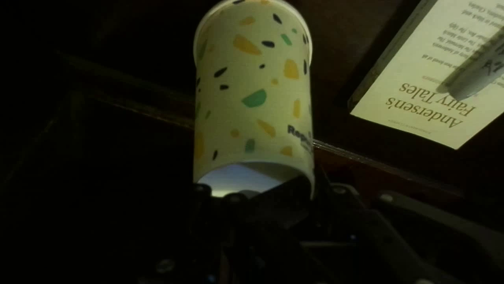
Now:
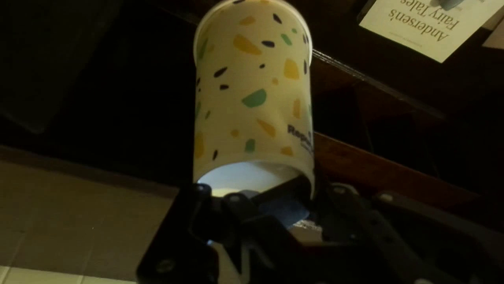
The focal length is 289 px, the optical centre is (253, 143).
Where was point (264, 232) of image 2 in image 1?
on the gripper
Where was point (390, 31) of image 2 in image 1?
[389, 119]
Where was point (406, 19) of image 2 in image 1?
[408, 107]
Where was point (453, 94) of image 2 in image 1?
[472, 172]
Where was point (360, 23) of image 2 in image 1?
[352, 112]
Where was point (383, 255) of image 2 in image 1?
on the gripper
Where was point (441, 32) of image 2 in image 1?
[453, 118]
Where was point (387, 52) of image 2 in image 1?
[388, 134]
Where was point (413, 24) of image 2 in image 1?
[417, 111]
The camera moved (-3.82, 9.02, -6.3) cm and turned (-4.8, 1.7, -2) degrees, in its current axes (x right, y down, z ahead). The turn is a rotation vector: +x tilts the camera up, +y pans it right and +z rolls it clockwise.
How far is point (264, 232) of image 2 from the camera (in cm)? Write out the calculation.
In image 1: it moves with the camera, so can't triangulate
Depth: about 9.0 cm
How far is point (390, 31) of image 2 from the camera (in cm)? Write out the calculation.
In image 1: (389, 119)
Lens distortion: small
Without the rotation = (389, 119) rotated by (4.8, -1.7, 2) degrees = (381, 100)
Shift in y = 100 - 31 = 69 px
Pixels from centre = 100 - 143 = -43 px
Depth = (focal length * move down - pixels from centre * move ahead) / shift = (289 * 9.02 - (-43) * (-6.3)) / 69 = (2606.78 - 270.9) / 69 = 2335.88 / 69 = 33.9 cm
